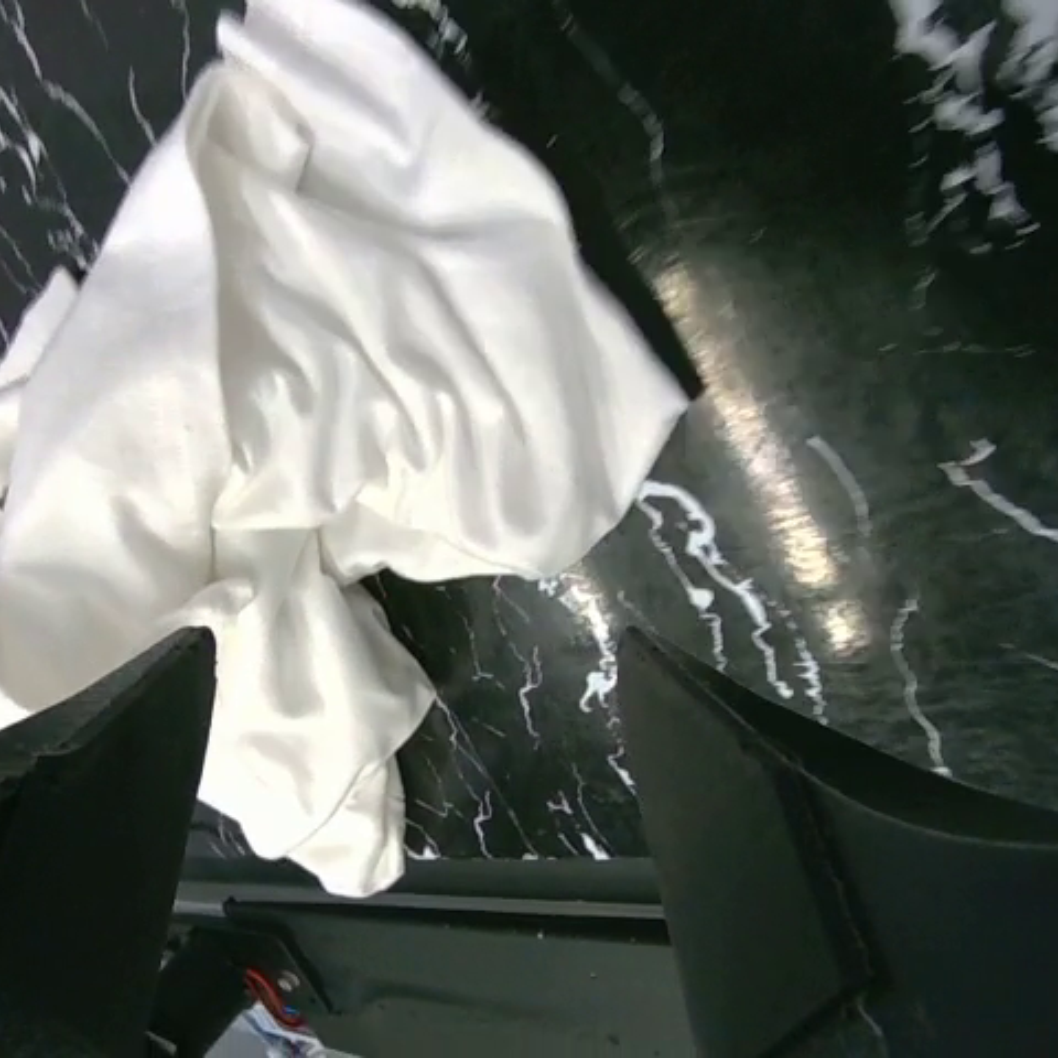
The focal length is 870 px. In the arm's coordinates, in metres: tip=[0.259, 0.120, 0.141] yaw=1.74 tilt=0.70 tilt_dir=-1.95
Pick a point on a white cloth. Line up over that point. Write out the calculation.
White cloth: at (338, 358)
Going straight down, the gripper lands at: (680, 425)
Gap right in the picture ≈ -0.098 m
Gap up in the picture ≈ 0.008 m
Picture right, in the arm's axes = (cos(yaw), sin(yaw)) = (cos(1.74), sin(1.74)) = (-0.168, 0.986)
Picture up, in the arm's axes = (-sin(yaw), cos(yaw)) = (-0.986, -0.168)
Move = gap right × picture right + gap up × picture up = -0.098 × (-0.168, 0.986) + 0.008 × (-0.986, -0.168) = (0.009, -0.098) m
Goal = tip + move = (0.259, 0.120) + (0.009, -0.098) = (0.268, 0.022) m
Distance to move = √(0.009² + (-0.098)²) = 0.098 m
Lined up to begin with (within 0.02 m)? 0.098 ≥ 0.02, so no
